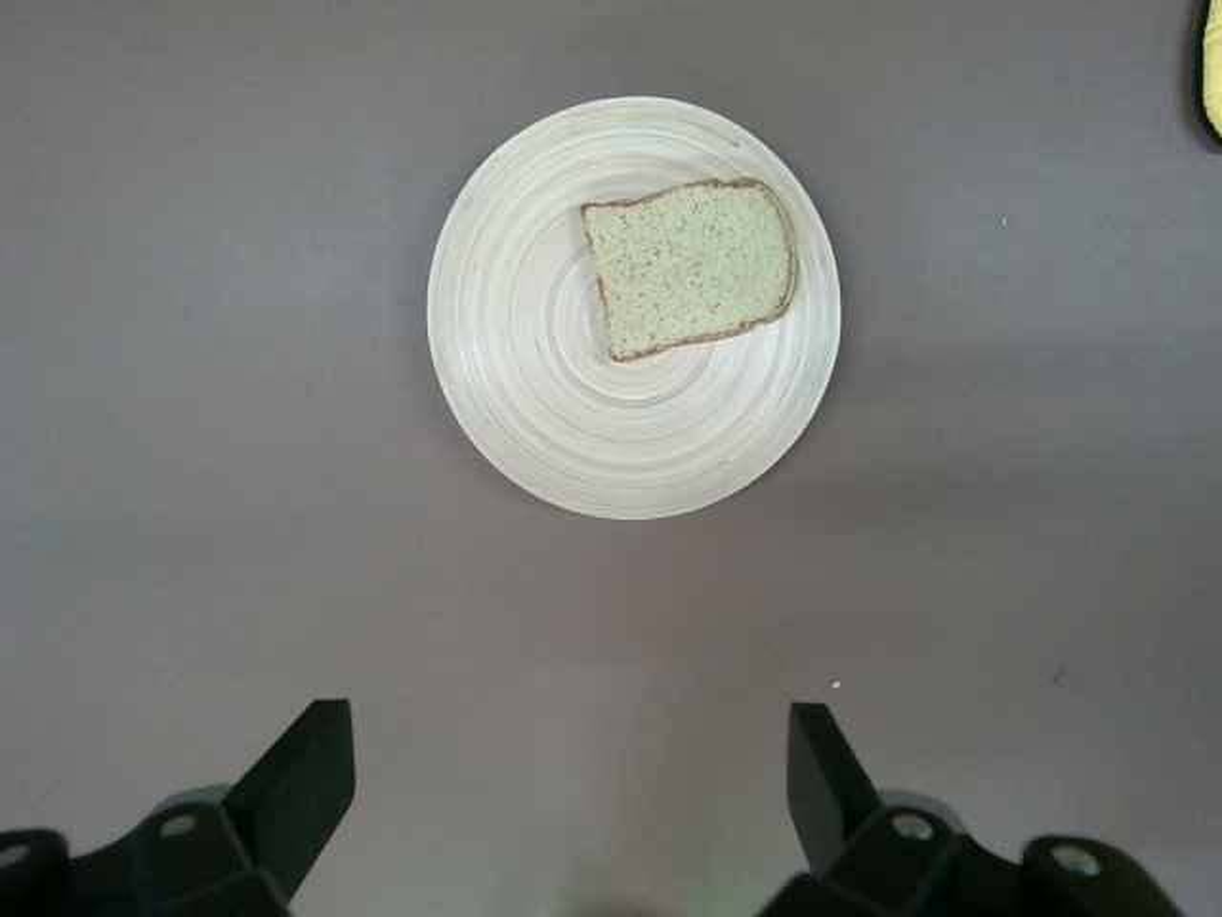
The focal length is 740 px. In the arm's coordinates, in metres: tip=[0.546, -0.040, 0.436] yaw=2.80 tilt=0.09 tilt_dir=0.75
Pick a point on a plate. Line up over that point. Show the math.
Plate: pixel (652, 438)
Where the gripper would land: (627, 453)
Offset right in the picture ≈ 0.019 m
Offset up in the picture ≈ 0.011 m
Picture right, in the arm's axes = (cos(yaw), sin(yaw)) = (cos(2.80), sin(2.80)) = (-0.942, 0.335)
Picture up, in the arm's axes = (-sin(yaw), cos(yaw)) = (-0.335, -0.942)
Move = offset right * picture right + offset up * picture up = 0.019 * (-0.942, 0.335) + 0.011 * (-0.335, -0.942) = (-0.022, -0.004) m
Target = tip + move = (0.546, -0.040) + (-0.022, -0.004) = (0.524, -0.044) m
Distance to move = sqrt((-0.022)^2 + (-0.004)^2) = 0.022 m
Lined up already (within 0.02 m)? 0.022 >= 0.02, so no
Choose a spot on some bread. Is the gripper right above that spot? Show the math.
Bread: pixel (694, 258)
Where the gripper would land: (627, 453)
Offset right in the picture ≈ 0.051 m
Offset up in the picture ≈ 0.144 m
Picture right, in the arm's axes = (cos(yaw), sin(yaw)) = (cos(2.80), sin(2.80)) = (-0.942, 0.335)
Picture up, in the arm's axes = (-sin(yaw), cos(yaw)) = (-0.335, -0.942)
Move = offset right * picture right + offset up * picture up = 0.051 * (-0.942, 0.335) + 0.144 * (-0.335, -0.942) = (-0.096, -0.119) m
Target = tip + move = (0.546, -0.040) + (-0.096, -0.119) = (0.450, -0.159) m
Distance to move = sqrt((-0.096)^2 + (-0.119)^2) = 0.153 m
Lined up (within 0.02 m)? 0.153 >= 0.02, so no
